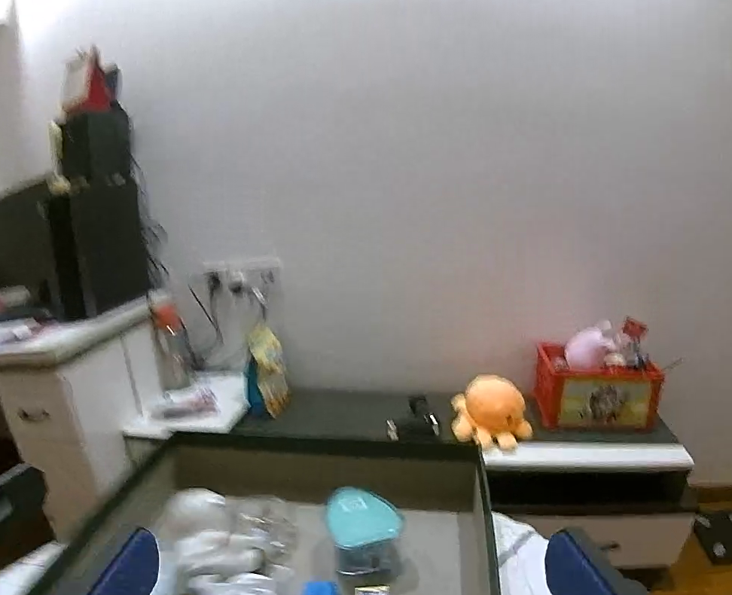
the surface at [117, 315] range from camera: 44 in
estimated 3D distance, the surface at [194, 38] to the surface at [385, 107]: 25 in
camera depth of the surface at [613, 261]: 47 in
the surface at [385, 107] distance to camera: 47 in
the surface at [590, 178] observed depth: 45 in
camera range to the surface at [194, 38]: 48 in
